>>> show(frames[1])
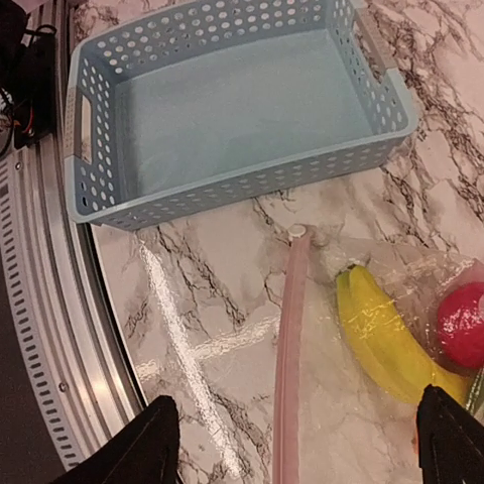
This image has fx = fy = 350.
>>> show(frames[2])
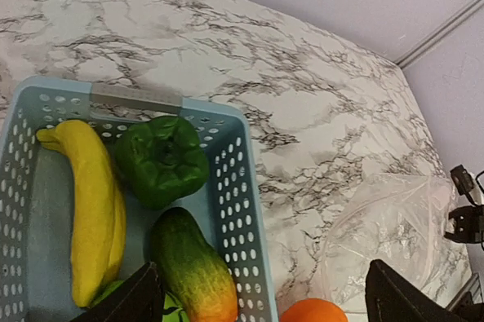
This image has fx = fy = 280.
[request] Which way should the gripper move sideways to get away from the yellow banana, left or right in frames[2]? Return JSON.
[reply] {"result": "right"}
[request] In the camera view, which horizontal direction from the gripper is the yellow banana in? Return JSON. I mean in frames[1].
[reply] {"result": "right"}
